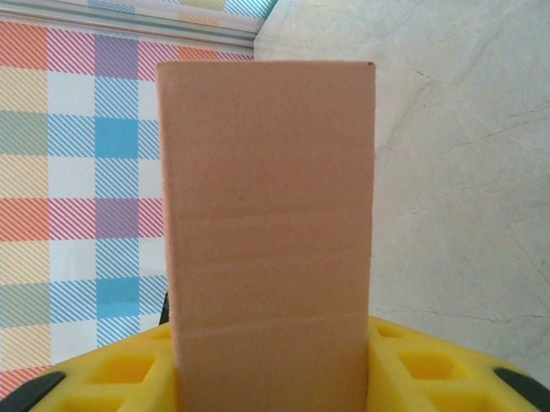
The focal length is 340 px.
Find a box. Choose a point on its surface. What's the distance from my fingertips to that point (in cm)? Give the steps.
Where the fingertips would meet: at (276, 334), depth ≈ 9.3 cm
Box: at (266, 172), depth ≈ 6.5 cm
Forward = object depth − fingertip depth = 6.5 − 9.3 = -2.8 cm
Right of the fingertips ≈ -0.2 cm
Down from the fingertips ≈ -4.2 cm
Distance = √(forward² + right² + down²) = √((-2.8)² + (-0.2)² + (-4.2)²) = 5.1 cm
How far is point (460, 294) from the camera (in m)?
0.241
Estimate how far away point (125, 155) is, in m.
0.732
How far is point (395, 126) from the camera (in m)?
0.306
